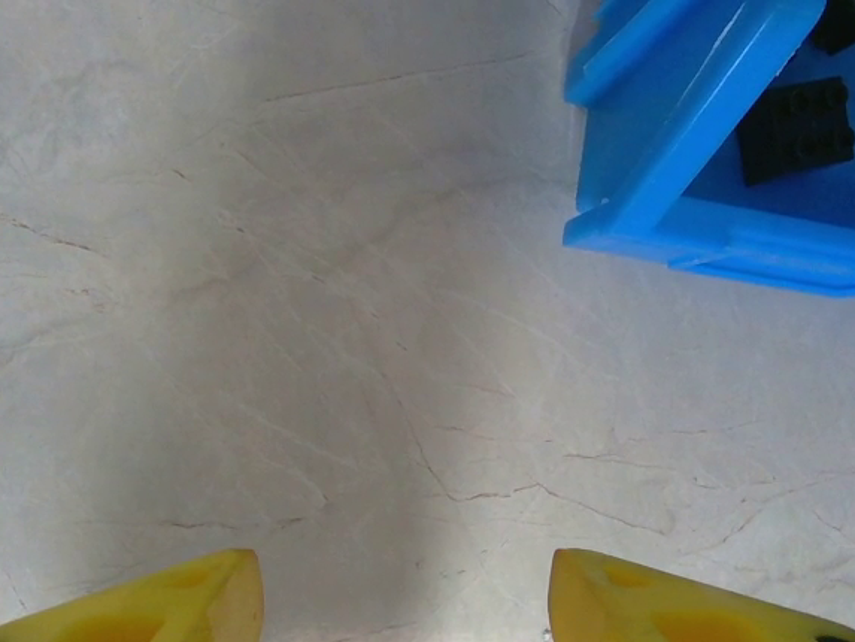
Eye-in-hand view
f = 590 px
(1) In a straight line, how far is the blue plastic three-compartment bin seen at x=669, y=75 from the fingertips, in cm? Answer in JSON.
Solution: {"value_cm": 15.0}
